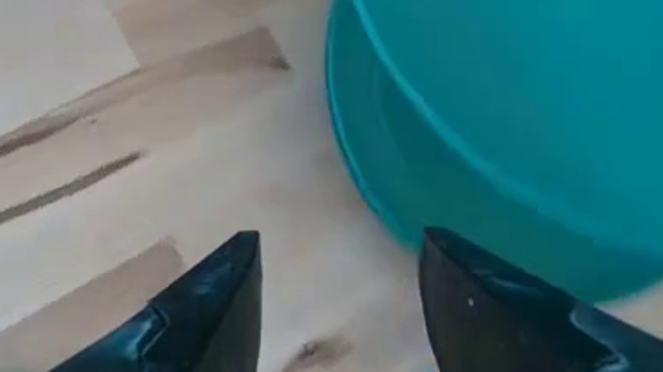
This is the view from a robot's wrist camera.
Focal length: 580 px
does the spot at <165, 52> sit closer to the lens than the spot at <172, 342> does
no
Would the spot at <0, 333> be farther from the viewpoint than the plates at pixel <447, 181>?
no
The spot at <133, 282> is how far from the camera?
about 11.7 inches
Work out how far the spot at <133, 282> is from the plates at pixel <447, 181>.
about 7.1 inches
Length of the straight line joining the spot at <172, 342> and the spot at <2, 259>?
about 10.3 inches
How much deeper does the spot at <2, 259> sit in the image than the spot at <160, 309>?
about 8.2 inches
